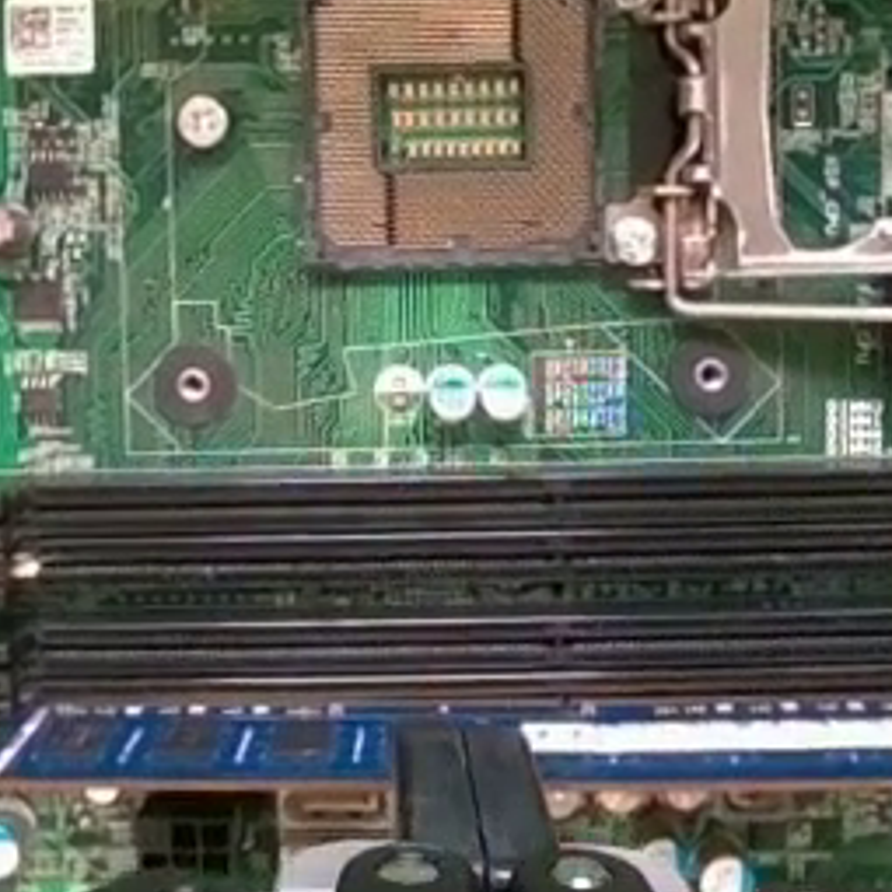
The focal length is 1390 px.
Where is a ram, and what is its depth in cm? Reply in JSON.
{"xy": [246, 746], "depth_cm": 19.0}
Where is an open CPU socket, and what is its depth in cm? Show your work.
Pixel: (456, 113)
Edges: (316, 122), (592, 122)
Span in the image = 592 - 316 = 276 px
Actual span ≈ 3.9 cm
Distance from the camera = focal length · actual span / span in the image = 1390 · 3.9 / 276 = 19.6 cm
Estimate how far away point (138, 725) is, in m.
0.196
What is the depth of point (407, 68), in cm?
19.7
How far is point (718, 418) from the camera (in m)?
0.201
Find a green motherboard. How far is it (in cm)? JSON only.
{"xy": [117, 327], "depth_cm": 20.2}
